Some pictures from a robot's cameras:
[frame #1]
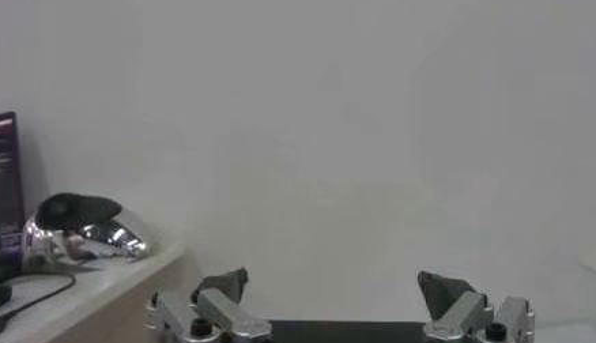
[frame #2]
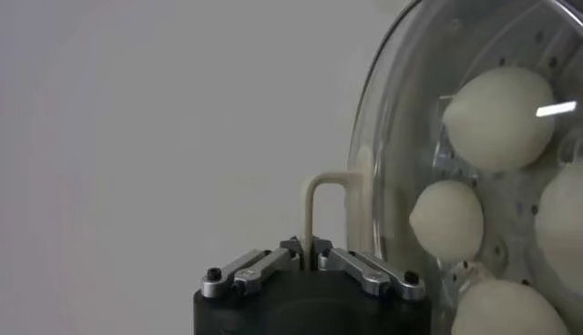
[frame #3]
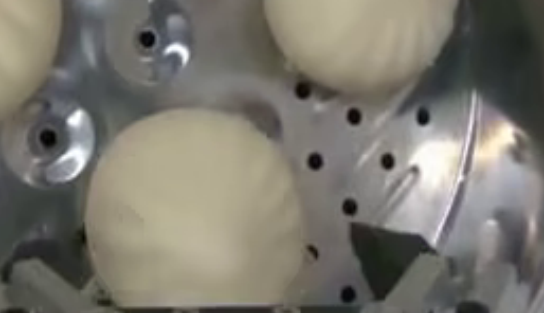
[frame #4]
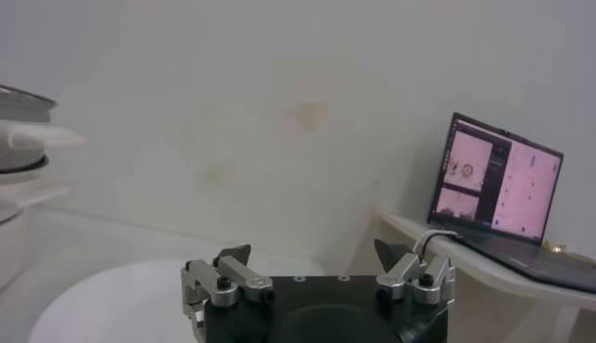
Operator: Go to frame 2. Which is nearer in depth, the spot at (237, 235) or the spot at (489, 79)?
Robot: spot at (489, 79)
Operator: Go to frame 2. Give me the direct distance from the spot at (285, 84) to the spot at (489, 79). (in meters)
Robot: 0.337
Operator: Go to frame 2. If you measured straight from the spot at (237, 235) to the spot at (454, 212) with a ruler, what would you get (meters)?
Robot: 0.364
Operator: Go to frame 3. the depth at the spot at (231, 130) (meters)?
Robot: 0.248
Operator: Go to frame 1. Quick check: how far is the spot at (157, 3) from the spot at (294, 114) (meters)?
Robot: 0.300
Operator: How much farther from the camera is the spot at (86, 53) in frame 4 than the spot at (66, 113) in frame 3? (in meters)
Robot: 0.351
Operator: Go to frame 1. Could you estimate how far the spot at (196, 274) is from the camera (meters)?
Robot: 0.768
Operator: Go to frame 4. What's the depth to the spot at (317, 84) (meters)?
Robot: 0.674
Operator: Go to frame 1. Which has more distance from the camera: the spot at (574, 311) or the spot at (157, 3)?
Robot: spot at (157, 3)
